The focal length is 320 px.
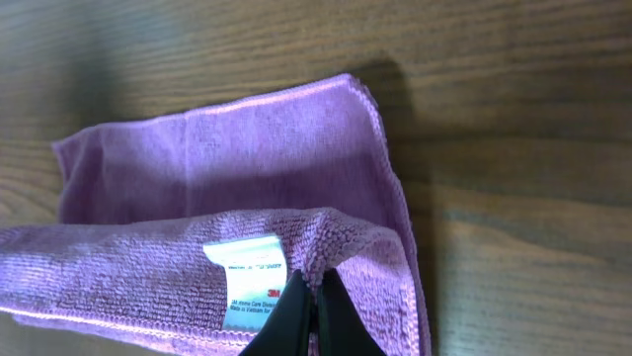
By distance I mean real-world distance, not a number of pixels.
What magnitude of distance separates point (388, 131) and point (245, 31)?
11.1cm

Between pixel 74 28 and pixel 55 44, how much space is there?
0.029m

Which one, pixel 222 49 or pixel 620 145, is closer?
pixel 620 145

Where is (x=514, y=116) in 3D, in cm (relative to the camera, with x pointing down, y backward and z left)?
(-2.6, -13.9, -8.8)

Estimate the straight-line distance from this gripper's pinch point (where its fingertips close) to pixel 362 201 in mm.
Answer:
74

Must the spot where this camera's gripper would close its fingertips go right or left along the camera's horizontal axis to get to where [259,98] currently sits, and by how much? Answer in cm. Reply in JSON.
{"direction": "left", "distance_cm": 3.2}

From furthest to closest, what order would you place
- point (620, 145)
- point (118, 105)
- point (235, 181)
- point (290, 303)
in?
1. point (118, 105)
2. point (235, 181)
3. point (620, 145)
4. point (290, 303)

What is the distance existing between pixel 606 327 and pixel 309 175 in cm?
14.1

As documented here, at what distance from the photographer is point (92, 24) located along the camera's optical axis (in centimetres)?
26.4

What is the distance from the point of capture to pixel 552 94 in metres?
0.133

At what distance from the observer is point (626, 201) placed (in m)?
0.123

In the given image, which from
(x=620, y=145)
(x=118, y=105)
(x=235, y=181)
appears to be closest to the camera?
(x=620, y=145)

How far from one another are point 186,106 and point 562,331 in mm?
236

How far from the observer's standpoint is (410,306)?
0.462 feet

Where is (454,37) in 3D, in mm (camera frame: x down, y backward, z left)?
(-65, -149, -66)

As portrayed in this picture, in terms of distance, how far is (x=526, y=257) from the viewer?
0.135 metres

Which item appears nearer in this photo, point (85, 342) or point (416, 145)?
point (416, 145)

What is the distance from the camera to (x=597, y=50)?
0.418 feet

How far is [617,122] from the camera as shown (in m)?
0.124

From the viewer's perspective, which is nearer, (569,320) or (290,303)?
(290,303)

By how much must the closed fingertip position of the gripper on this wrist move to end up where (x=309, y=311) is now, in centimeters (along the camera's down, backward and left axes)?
(-0.4, 2.1, 0.1)

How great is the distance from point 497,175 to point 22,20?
1.410ft

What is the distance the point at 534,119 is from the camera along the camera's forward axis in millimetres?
136

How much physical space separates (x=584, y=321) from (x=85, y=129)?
0.338m

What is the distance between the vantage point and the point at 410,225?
0.503 ft

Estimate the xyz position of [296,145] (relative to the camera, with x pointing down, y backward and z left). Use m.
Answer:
(-0.017, -0.181, 0.009)

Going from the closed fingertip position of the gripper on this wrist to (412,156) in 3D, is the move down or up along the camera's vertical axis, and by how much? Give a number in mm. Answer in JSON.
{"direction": "up", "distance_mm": 44}
